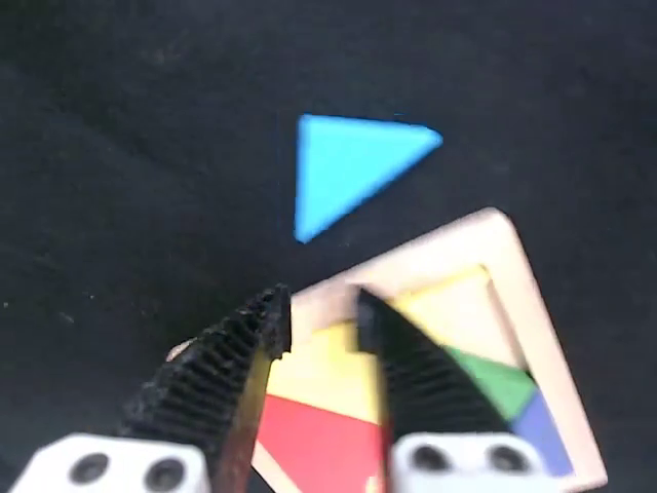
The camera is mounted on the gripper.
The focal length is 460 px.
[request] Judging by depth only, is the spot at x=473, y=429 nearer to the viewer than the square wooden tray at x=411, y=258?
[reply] yes
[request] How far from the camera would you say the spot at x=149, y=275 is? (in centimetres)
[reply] Estimated at 15.9 cm.
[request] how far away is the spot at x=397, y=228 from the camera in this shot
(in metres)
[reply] The camera is 0.149 m from the spot at x=397, y=228.
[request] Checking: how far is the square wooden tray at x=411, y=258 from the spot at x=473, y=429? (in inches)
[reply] Around 2.8 in, point to point.
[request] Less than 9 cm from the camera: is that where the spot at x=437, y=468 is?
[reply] yes
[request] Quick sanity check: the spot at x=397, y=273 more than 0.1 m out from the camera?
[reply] yes
